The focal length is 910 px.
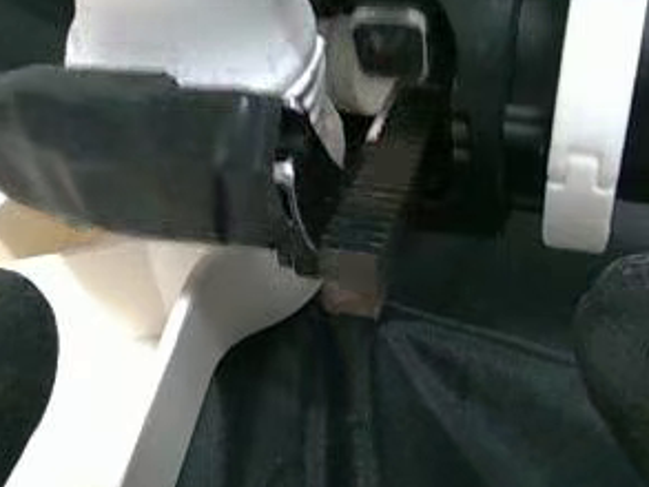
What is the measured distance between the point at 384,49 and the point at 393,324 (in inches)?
2.34

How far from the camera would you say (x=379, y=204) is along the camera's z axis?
0.397ft

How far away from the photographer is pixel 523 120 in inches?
5.20

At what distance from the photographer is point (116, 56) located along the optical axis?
15.0 centimetres

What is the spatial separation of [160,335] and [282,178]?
0.170ft

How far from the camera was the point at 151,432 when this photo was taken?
0.143 meters

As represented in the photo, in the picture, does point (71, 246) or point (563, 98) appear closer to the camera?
point (563, 98)

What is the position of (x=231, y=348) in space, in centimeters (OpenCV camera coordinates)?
(-1.8, 2.1, 17.7)

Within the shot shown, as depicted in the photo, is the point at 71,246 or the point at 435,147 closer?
the point at 435,147

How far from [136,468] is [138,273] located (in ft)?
0.149

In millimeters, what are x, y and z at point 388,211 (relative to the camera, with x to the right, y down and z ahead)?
(8, -4, 120)

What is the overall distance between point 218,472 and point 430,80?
0.260 feet

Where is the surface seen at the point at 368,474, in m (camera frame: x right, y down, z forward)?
(0.008, 0.040, 0.158)

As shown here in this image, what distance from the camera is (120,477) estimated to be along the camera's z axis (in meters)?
0.133

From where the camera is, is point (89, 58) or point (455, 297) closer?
point (89, 58)

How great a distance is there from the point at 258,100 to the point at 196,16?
26mm

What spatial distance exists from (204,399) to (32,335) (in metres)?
0.083

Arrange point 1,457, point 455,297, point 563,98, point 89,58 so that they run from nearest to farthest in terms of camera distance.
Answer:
point 1,457 → point 563,98 → point 89,58 → point 455,297

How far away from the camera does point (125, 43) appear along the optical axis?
5.81 inches

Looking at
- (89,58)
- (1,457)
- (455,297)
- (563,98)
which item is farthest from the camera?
(455,297)

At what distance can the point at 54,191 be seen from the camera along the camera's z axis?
0.150 m

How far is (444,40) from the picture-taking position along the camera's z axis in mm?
134

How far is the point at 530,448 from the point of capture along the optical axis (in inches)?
6.31
